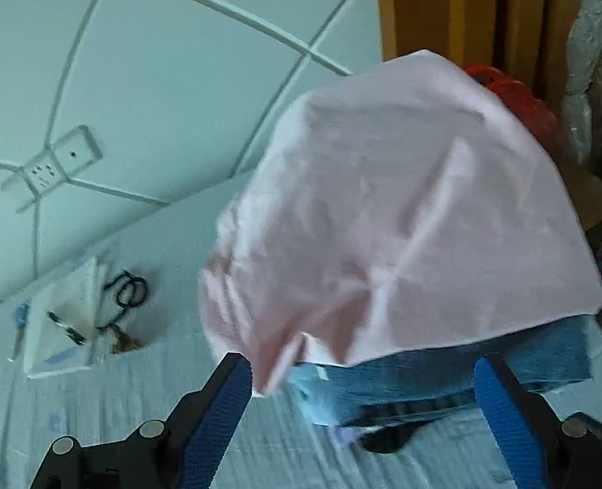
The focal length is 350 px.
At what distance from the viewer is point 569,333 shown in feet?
0.529

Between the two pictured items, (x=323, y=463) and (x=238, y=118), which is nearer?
(x=323, y=463)

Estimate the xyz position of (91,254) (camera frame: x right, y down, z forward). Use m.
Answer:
(-0.358, 0.012, 0.522)

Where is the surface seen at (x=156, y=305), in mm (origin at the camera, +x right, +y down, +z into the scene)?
(-184, 73, 413)

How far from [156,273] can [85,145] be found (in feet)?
1.023

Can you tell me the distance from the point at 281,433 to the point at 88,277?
392mm

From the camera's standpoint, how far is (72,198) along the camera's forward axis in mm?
592

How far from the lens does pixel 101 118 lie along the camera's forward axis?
1.709 ft

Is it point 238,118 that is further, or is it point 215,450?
point 238,118

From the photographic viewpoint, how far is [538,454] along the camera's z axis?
52 mm

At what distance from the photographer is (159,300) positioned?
1.369ft

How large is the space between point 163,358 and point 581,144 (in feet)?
4.828

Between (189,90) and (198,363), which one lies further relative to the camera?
(189,90)

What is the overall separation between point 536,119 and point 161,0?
0.662m

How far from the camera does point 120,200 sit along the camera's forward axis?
0.634m

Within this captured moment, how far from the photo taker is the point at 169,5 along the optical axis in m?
0.442

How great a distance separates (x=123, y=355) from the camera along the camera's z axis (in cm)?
37.4
